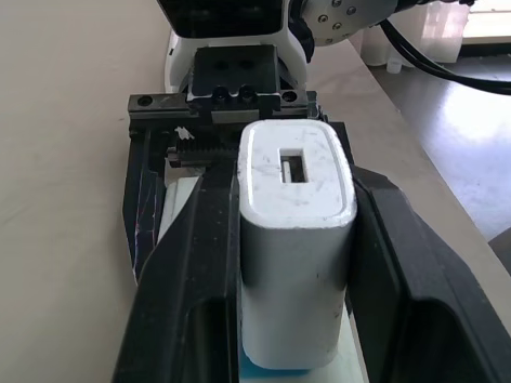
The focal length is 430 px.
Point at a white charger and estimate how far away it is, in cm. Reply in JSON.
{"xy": [295, 241], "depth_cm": 7.5}
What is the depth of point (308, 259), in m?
0.077
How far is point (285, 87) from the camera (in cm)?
19.0
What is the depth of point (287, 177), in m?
0.087
